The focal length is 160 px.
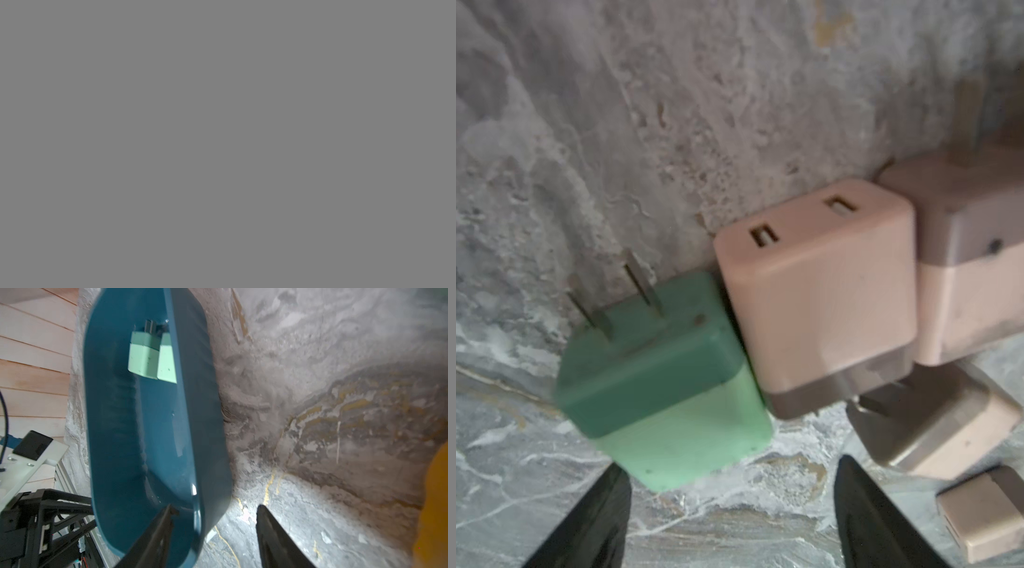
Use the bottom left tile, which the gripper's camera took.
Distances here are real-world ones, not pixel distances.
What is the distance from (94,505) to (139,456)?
0.069 m

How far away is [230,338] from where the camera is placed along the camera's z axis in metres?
0.149

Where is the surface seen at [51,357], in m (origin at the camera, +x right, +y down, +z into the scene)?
(-0.443, -0.174, 0.419)

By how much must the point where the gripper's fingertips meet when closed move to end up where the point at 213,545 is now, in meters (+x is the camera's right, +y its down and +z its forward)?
(-0.005, 0.065, 0.069)

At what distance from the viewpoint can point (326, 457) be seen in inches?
4.22

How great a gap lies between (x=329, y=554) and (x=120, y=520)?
20.1 centimetres

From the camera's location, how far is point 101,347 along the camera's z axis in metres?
0.195

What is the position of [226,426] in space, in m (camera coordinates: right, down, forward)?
(0.009, 0.000, 0.152)

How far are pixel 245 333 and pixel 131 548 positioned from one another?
0.158 metres

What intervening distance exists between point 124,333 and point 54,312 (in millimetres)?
392

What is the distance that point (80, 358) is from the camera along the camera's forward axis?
0.401 m

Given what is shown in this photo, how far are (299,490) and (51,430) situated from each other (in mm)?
656

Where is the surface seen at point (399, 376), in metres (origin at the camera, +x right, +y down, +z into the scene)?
(0.102, -0.026, 0.087)

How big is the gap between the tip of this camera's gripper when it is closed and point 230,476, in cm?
5.0

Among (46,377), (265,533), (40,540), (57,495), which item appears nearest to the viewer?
(265,533)

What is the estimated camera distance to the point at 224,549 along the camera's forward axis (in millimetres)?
156

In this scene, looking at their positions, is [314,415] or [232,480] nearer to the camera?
[314,415]

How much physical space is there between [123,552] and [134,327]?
22.9 centimetres

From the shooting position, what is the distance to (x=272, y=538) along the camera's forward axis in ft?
0.234

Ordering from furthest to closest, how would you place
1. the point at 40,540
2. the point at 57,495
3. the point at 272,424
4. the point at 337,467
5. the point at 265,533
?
1. the point at 57,495
2. the point at 40,540
3. the point at 272,424
4. the point at 337,467
5. the point at 265,533

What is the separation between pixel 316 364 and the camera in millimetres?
110

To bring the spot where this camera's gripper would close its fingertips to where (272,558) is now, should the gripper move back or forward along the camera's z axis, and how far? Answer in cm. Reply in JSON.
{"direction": "back", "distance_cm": 1.9}

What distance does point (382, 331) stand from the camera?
91 mm

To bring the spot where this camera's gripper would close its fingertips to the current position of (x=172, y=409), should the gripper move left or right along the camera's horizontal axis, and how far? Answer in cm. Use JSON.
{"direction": "left", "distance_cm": 5.4}

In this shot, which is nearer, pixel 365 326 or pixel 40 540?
pixel 365 326

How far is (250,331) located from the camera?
13.7 centimetres
